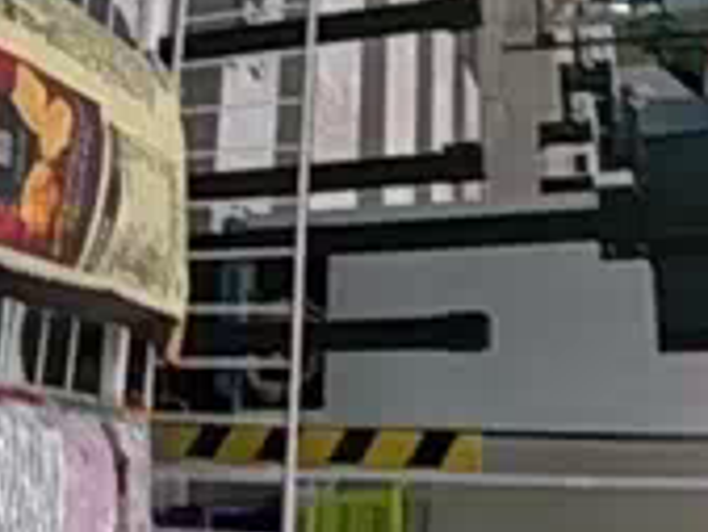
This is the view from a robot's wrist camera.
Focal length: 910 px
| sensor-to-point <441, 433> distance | 2.1 m. |
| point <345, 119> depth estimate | 3.8 m. |
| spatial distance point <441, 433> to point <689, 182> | 1.0 m. |
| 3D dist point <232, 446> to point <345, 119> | 2.0 m. |
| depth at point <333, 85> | 3.7 m. |
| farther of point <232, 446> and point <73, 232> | Point <232, 446>. |
